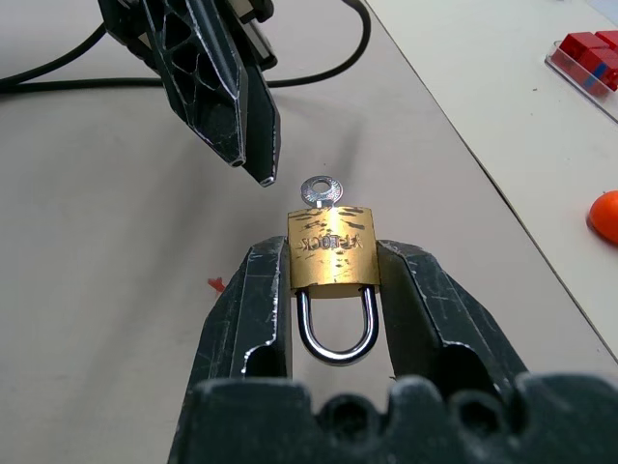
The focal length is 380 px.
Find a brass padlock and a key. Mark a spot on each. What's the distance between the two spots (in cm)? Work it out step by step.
Brass padlock: pixel (332, 256), depth: about 9.8 cm
Key: pixel (321, 189), depth: about 11.6 cm
Difference across the image: about 1.9 cm
Depth difference = 11.6 - 9.8 = 1.8 cm
Straight-line distance = sqrt(difference across the image^2 + depth difference^2) = sqrt(1.9^2 + 1.8^2) = 2.6 cm
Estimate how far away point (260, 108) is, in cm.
15.0
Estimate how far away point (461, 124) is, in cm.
27.6
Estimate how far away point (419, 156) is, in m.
0.25
